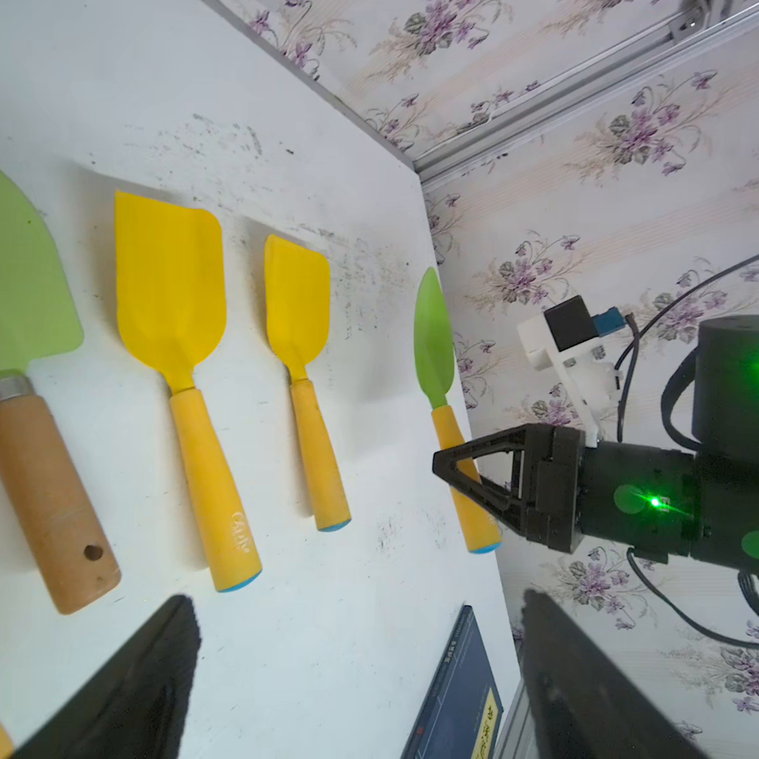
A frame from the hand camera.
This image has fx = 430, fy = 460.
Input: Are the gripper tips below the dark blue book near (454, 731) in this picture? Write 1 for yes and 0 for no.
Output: 0.
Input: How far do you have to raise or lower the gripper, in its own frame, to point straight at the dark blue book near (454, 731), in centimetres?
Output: Move the gripper 38.4 cm down.
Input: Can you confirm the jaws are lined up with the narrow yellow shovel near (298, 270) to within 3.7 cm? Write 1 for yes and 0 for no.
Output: 0
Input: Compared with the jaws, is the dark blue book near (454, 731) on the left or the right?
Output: That's right.
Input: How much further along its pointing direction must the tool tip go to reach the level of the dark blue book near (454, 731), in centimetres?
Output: Around 15.8 cm forward.
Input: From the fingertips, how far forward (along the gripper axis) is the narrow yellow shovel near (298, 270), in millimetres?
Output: About 264 mm along the axis.
